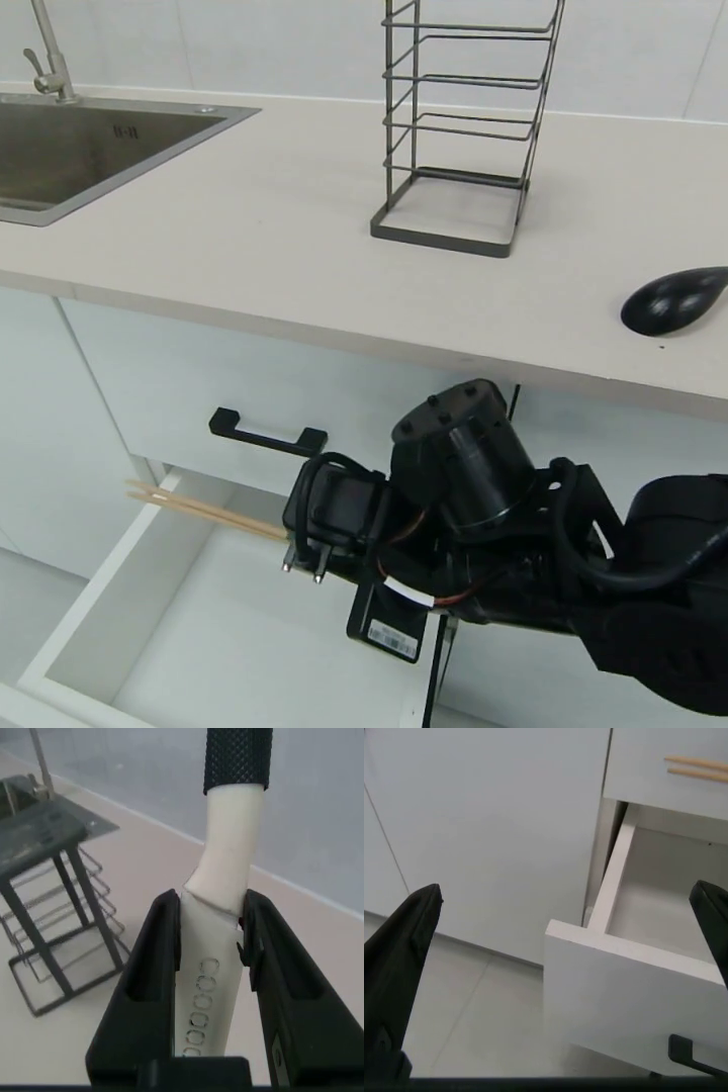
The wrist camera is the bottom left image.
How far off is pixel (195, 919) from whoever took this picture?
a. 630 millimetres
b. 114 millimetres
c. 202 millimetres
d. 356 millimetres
b. 114 millimetres

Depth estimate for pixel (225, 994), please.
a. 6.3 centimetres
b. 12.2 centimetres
b. 12.2 centimetres

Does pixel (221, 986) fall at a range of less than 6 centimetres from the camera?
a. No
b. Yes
a. No

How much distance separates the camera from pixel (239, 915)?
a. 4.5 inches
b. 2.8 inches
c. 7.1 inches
a. 4.5 inches

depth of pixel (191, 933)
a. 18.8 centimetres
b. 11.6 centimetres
b. 11.6 centimetres

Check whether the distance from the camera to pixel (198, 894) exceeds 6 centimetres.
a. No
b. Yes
b. Yes

